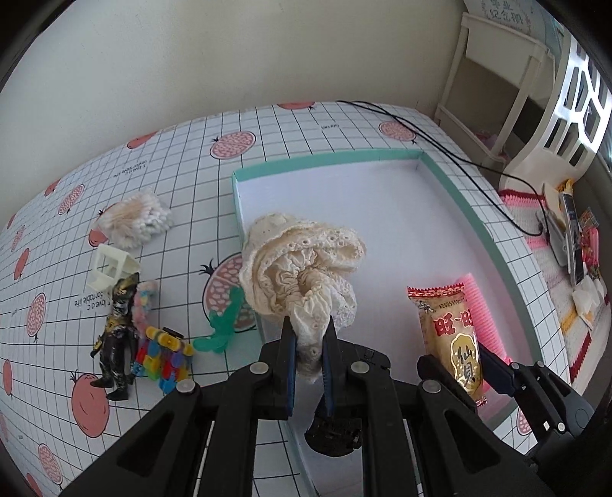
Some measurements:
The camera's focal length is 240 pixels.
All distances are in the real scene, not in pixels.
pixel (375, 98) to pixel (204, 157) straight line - 38.5 cm
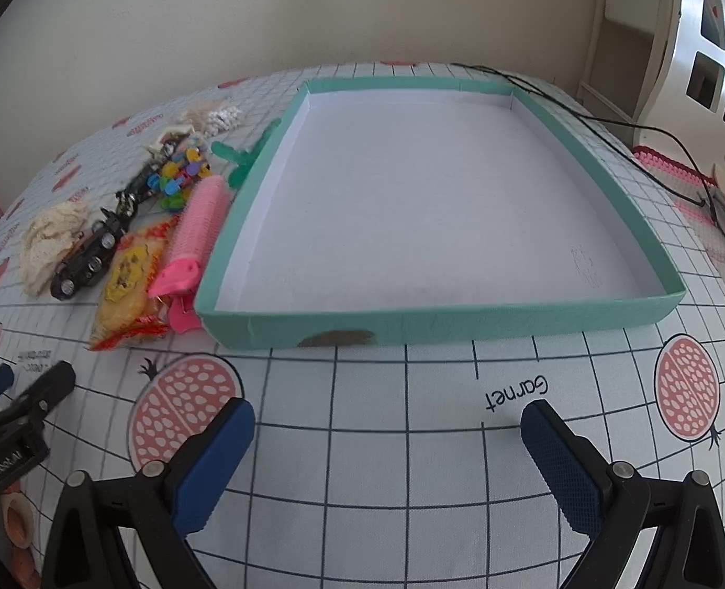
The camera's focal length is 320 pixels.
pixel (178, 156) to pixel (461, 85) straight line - 28.4 cm
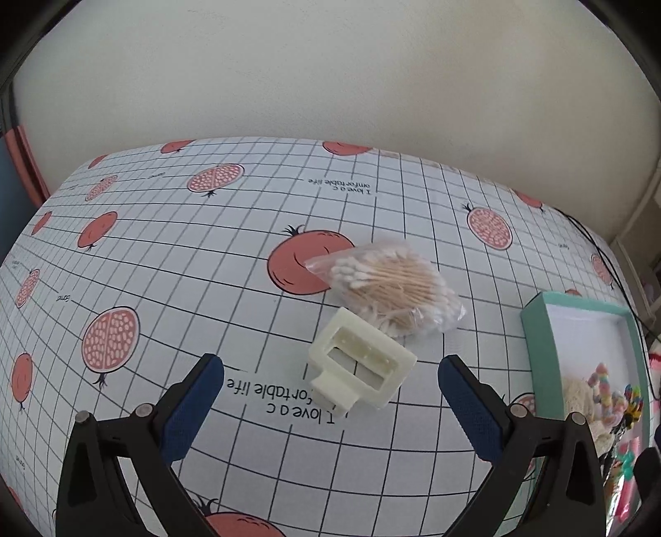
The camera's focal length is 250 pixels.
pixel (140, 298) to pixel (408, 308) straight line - 20.4 cm
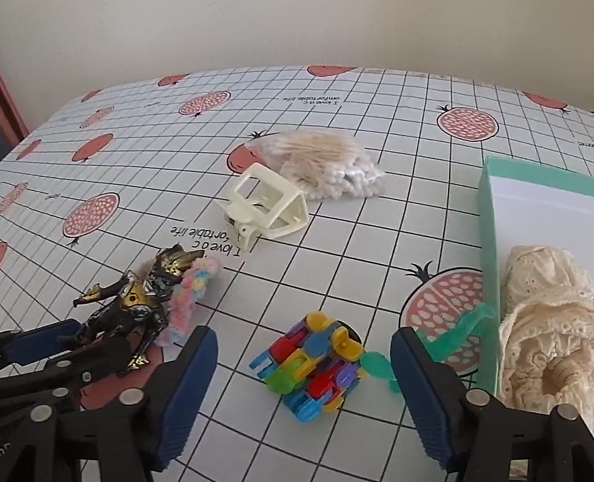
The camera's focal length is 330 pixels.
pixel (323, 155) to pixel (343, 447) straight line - 18.0 cm
